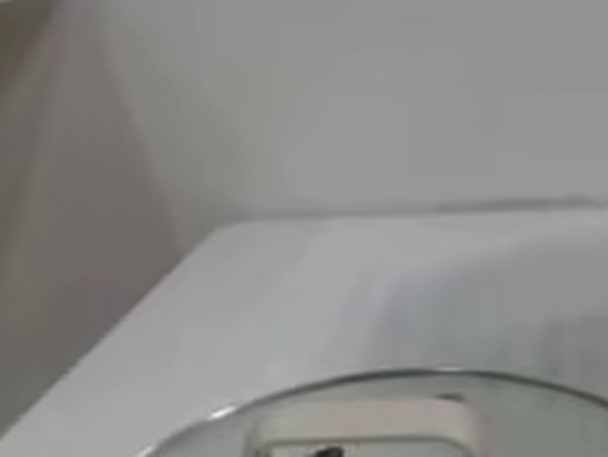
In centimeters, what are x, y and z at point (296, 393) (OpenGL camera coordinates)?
(-0.3, -8.7, -46.3)

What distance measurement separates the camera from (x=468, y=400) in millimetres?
410

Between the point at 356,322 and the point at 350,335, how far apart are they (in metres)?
0.017

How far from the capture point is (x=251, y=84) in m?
0.711

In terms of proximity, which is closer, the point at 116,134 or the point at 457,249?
the point at 457,249

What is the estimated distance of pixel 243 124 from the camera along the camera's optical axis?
2.378 ft

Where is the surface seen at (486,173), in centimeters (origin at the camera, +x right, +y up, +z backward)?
(14.8, 4.4, -68.3)

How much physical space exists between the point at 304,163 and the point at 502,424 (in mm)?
377

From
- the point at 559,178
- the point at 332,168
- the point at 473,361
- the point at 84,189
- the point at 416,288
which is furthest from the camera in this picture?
the point at 84,189

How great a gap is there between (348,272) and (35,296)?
0.353 m

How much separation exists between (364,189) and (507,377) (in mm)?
319

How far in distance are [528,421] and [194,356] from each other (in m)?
0.219

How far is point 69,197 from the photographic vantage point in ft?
2.592

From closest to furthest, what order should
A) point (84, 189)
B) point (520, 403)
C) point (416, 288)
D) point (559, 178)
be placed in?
point (520, 403) → point (416, 288) → point (559, 178) → point (84, 189)

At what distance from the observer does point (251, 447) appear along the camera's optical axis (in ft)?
1.027

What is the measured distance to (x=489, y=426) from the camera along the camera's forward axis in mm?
387

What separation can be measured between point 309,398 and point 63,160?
1.339ft

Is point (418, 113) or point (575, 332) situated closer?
point (575, 332)

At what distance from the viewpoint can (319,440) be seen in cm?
30.1

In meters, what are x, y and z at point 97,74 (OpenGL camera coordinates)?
(-0.161, 0.123, -0.742)

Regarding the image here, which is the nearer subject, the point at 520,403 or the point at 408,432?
the point at 408,432

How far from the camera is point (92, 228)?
2.612ft

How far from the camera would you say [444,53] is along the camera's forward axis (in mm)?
659
